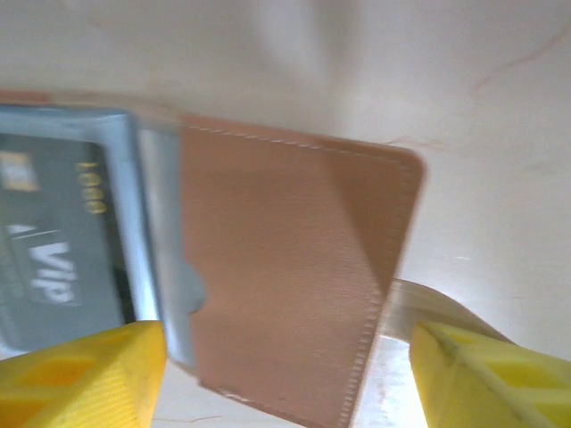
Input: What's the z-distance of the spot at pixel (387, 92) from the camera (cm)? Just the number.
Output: 9.0
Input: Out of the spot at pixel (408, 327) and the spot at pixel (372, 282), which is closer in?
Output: spot at pixel (372, 282)
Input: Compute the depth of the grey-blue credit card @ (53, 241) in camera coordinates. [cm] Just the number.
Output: 10.2
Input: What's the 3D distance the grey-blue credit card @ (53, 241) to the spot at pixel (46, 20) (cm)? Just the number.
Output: 5.9
